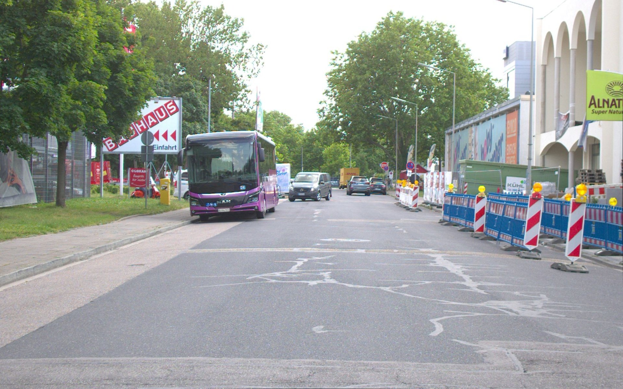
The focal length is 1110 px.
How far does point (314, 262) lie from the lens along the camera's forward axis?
1925cm

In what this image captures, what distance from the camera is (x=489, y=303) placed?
13858 mm

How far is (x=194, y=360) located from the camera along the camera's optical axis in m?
9.28

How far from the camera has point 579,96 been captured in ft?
230

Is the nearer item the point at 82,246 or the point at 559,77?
the point at 82,246

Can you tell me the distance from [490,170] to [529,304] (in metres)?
51.8

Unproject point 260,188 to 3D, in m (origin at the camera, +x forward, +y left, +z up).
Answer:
(39.18, 1.74, 0.09)

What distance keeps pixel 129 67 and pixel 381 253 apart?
21.5 meters

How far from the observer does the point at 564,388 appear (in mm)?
8314

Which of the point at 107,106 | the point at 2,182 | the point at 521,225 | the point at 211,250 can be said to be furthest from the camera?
the point at 107,106

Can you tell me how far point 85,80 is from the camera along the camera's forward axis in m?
34.6

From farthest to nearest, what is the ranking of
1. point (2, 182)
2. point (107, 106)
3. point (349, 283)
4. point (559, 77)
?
point (559, 77) → point (107, 106) → point (2, 182) → point (349, 283)

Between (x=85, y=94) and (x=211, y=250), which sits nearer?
(x=211, y=250)

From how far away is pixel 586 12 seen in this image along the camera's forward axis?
199 feet

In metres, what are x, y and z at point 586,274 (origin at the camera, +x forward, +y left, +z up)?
(19.29, -4.81, -1.45)

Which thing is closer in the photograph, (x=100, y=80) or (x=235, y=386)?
(x=235, y=386)

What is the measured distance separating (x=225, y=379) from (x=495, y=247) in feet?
57.9

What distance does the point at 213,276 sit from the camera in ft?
55.3

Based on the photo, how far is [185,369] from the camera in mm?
8756

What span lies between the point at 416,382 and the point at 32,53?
29.1 meters

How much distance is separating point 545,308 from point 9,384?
7.44 m

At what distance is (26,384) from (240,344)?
94.2 inches

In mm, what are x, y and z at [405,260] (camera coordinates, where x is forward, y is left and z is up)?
(19801, -1702, -1237)
